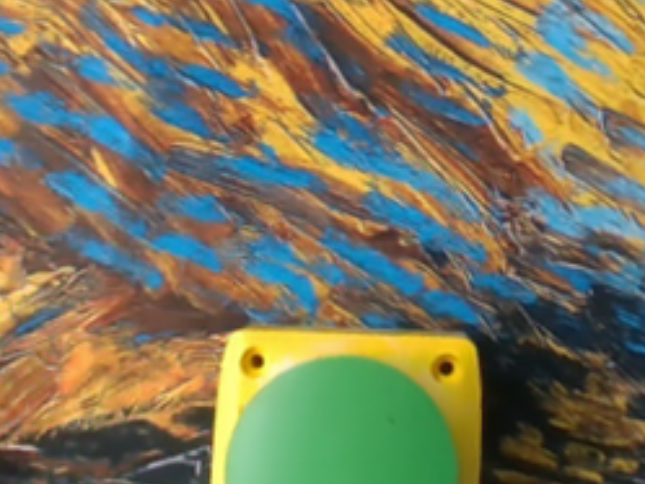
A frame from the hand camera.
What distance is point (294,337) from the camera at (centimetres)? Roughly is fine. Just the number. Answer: 32
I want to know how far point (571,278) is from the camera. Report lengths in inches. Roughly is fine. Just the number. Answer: 15
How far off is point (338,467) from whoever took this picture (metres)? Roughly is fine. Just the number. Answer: 0.30
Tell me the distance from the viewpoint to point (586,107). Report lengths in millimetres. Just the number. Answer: 388
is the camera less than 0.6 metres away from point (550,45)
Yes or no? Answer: Yes.
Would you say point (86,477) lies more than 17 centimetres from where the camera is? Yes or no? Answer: Yes.
